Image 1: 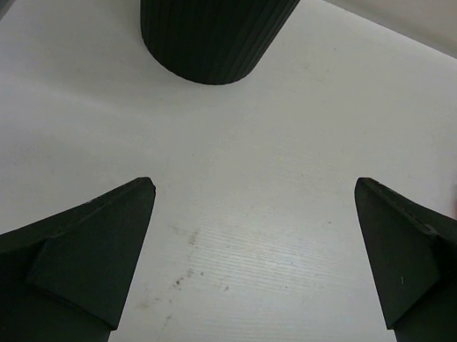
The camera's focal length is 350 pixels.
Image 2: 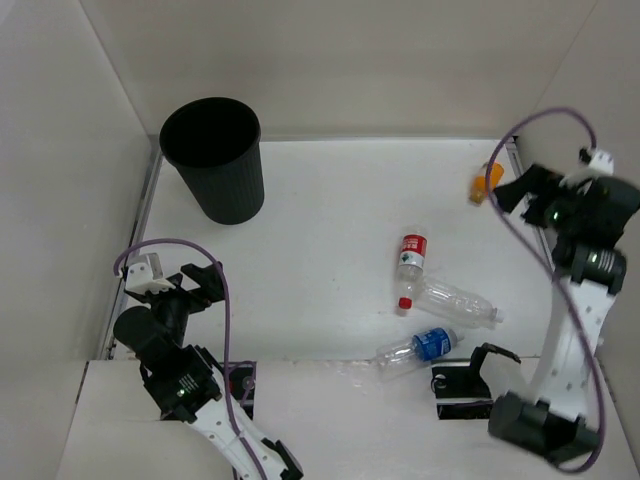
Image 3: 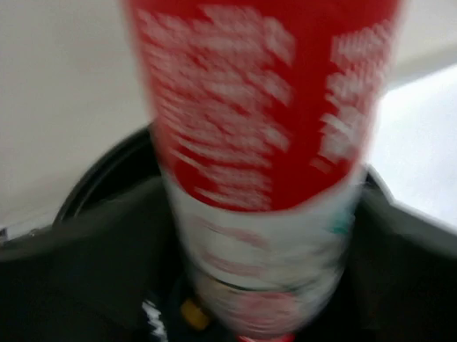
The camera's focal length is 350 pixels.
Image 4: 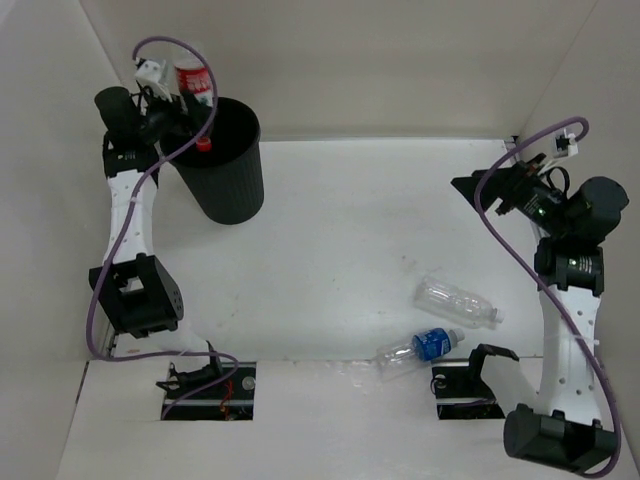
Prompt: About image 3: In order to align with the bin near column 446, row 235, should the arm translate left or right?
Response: Right.

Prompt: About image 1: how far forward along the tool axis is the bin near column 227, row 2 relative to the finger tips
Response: Around 265 mm.

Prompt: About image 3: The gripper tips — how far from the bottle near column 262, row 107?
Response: Around 80 mm.

